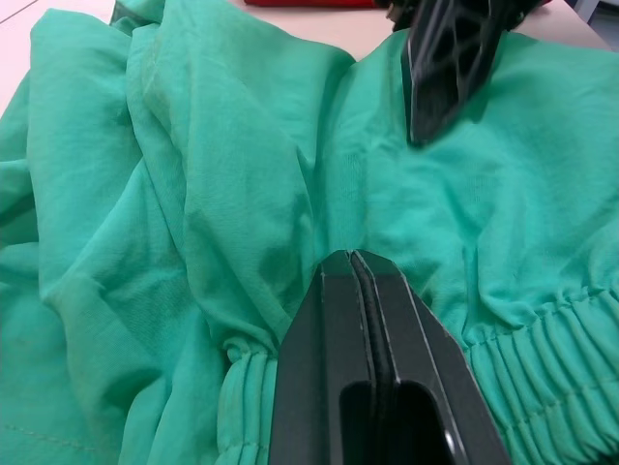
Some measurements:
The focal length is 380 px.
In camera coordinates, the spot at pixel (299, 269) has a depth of 9.1 cm.
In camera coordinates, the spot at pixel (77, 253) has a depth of 8.8 cm.
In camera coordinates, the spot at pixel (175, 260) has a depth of 9.2 cm.
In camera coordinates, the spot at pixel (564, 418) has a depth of 7.0 cm.
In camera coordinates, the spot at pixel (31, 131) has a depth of 10.2 cm.
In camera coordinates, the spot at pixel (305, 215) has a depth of 9.6 cm.
